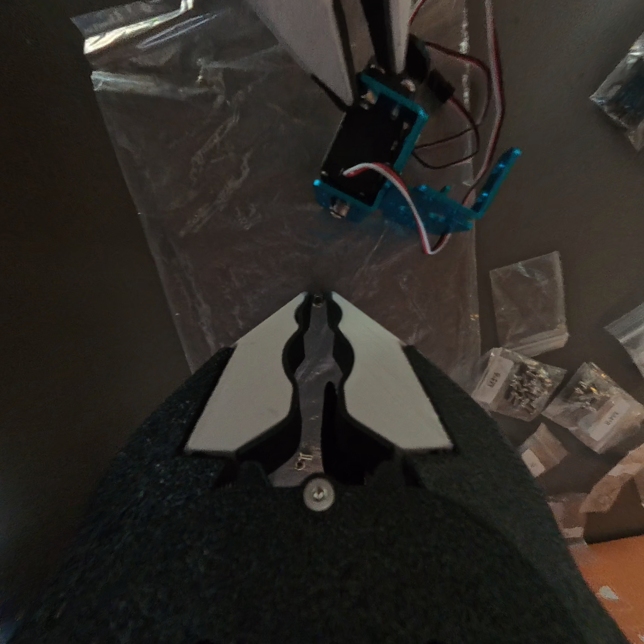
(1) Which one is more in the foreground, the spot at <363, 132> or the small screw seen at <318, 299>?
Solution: The spot at <363, 132>, by the look of it.
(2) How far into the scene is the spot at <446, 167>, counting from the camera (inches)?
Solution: Close to 5.6 in.
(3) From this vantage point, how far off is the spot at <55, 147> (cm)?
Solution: I'd estimate 13.3 cm.
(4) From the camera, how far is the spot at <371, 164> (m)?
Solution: 0.088 m from the camera.
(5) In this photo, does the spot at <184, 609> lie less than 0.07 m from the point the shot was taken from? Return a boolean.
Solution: True
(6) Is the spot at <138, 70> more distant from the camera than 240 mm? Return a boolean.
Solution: False
